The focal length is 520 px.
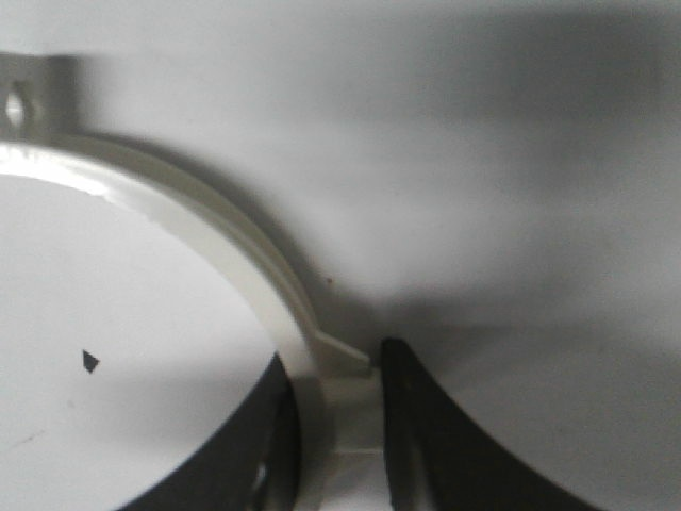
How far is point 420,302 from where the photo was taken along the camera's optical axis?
122 mm

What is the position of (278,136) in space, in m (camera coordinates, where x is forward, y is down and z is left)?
(0.112, -0.023, 0.013)

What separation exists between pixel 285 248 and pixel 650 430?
10.1 cm

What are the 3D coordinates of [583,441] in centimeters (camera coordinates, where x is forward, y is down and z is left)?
(13.2, 4.9, -6.1)

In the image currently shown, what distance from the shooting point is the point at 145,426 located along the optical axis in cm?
13.0

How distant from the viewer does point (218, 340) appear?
0.407 ft

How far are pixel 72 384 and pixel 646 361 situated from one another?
0.138 m

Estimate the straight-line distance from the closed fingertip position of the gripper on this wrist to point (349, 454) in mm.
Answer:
17

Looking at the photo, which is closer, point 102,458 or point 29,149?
point 29,149

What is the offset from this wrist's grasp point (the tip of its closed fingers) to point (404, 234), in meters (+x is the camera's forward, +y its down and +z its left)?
(0.002, -0.034, -0.012)

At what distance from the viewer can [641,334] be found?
0.410 ft

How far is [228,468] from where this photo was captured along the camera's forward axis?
0.071 metres

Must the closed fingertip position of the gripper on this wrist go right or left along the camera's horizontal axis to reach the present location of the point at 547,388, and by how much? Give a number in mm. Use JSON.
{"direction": "right", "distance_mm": 48}

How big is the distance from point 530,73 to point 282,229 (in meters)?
0.062

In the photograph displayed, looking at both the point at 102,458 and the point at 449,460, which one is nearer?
the point at 449,460

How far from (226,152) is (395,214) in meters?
0.039

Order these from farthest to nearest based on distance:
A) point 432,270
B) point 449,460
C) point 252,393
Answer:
point 432,270, point 252,393, point 449,460

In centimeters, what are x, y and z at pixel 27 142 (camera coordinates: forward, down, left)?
(9.8, -1.9, 5.7)

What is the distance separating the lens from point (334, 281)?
4.74 inches

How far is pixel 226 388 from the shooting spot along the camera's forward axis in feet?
0.417

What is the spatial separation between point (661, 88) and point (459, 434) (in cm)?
8.6

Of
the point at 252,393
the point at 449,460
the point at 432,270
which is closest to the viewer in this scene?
the point at 449,460

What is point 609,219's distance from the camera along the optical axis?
11.8cm

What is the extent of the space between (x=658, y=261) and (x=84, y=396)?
0.139 metres

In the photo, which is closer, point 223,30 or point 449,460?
point 449,460

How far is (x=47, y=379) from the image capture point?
0.417 feet

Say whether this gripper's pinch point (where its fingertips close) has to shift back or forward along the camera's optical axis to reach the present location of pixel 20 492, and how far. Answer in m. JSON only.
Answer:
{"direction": "forward", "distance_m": 0.018}
